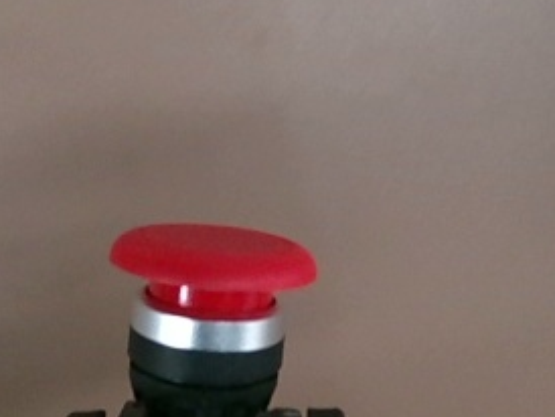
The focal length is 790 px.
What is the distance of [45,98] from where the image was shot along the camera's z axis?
0.39 meters

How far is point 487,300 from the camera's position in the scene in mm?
417

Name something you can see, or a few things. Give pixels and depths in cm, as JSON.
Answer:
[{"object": "button", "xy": [207, 367], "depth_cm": 14.3}]

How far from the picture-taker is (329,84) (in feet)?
1.29

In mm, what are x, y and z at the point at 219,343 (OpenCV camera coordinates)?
(-11, 24, 142)

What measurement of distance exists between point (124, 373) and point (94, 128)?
0.13m

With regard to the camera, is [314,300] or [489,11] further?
[314,300]

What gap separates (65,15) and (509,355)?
11.40 inches

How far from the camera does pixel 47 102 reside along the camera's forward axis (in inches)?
15.29

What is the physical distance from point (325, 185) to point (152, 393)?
26.3cm

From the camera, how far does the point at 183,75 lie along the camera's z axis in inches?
15.30

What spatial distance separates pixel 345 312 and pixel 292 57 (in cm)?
13.5

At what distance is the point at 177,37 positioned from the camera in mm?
384

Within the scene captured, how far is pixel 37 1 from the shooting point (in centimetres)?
37.8

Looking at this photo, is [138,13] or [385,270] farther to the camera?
[385,270]

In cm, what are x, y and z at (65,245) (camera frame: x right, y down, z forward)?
(-11.0, 1.9, 40.3)

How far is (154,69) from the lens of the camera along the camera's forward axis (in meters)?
0.39

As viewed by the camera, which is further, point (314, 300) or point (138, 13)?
point (314, 300)
